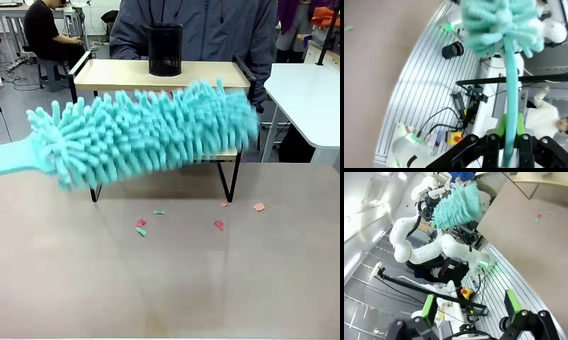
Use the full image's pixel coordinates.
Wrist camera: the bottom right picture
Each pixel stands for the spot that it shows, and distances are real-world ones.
How far from pixel (390, 300) is pixel (388, 262)? approximately 1.24m
Please determine how far apart pixel (371, 183) and pixel (504, 245) are. approximately 2.68m
Okay, pixel (388, 262) versus pixel (359, 200): which one's closer to the camera? pixel (359, 200)
